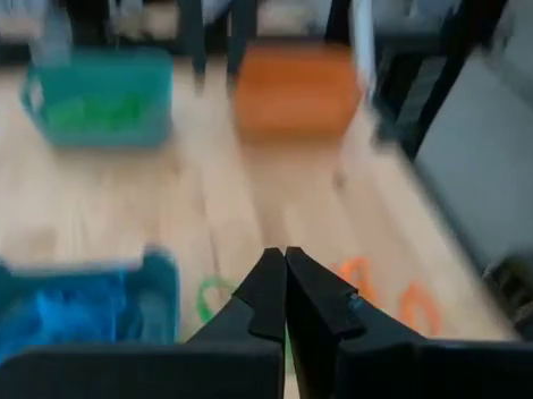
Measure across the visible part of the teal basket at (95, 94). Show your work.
Actual span ≈ 15.9 cm
Edges: (22, 98), (170, 98)
Span in pixels = 170 - 22 = 148 px
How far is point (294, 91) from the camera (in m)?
0.492
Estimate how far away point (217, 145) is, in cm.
43.2
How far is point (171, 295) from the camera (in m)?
0.270
